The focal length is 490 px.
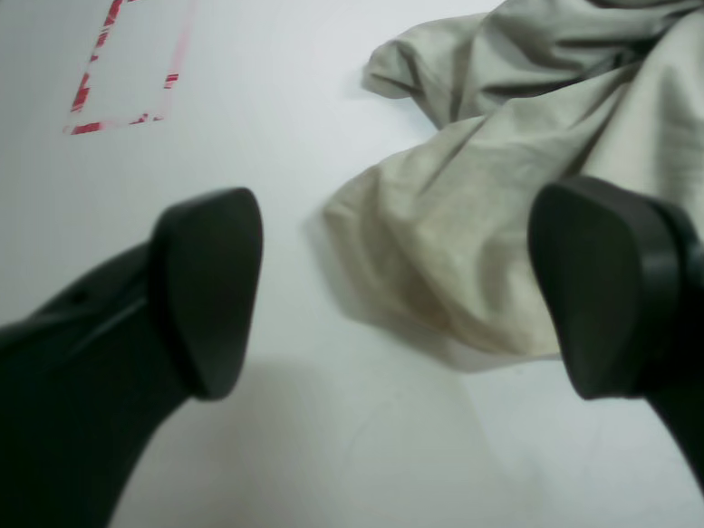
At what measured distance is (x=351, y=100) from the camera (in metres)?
0.276

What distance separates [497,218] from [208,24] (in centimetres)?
27.5

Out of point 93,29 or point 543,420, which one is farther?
point 93,29

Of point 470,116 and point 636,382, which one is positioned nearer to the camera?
point 636,382

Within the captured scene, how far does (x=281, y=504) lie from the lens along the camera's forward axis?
0.201 metres

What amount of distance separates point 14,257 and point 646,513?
0.342 m

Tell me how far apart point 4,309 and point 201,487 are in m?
0.165

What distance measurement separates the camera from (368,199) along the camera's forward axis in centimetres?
21.5

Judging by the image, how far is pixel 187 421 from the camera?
229 millimetres

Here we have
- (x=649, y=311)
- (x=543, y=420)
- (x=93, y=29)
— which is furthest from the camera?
(x=93, y=29)

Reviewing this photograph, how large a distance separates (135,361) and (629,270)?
0.246 ft

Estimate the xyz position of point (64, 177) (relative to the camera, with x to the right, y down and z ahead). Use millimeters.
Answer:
(-175, -54, 328)

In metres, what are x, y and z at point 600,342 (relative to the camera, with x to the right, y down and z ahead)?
(0.041, 0.013, 0.078)

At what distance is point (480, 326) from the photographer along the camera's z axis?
0.573 ft

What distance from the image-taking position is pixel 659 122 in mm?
161

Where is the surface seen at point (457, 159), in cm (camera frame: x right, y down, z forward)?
(4.1, -4.1, 18.8)

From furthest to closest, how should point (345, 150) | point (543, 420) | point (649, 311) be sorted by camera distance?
point (345, 150)
point (543, 420)
point (649, 311)

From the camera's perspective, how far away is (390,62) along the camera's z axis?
25.7 centimetres

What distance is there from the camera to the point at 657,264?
0.064 m

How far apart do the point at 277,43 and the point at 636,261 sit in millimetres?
303

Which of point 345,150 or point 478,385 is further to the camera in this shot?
point 345,150

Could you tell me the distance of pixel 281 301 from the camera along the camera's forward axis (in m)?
0.237

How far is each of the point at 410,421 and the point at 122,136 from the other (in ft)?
0.837
